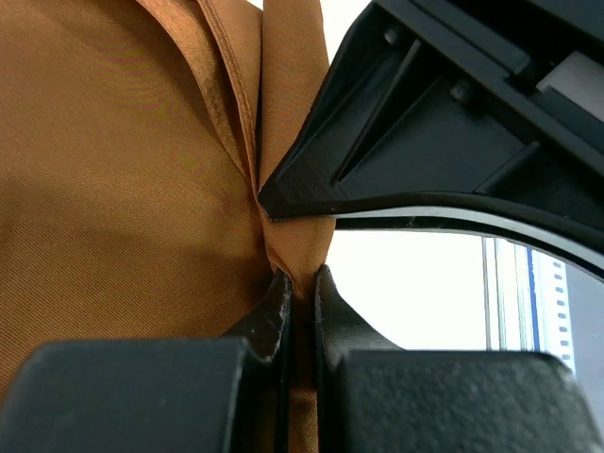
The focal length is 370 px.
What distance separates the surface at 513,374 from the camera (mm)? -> It's about 33mm away.
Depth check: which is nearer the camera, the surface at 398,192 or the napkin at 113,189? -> The surface at 398,192 sits closer.
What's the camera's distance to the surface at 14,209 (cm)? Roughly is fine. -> Close to 11cm.
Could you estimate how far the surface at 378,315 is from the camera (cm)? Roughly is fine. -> Roughly 19cm.
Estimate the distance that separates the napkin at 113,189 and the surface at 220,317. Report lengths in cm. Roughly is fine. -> Roughly 6cm in a straight line.
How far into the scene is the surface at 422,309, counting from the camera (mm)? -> About 209mm from the camera.
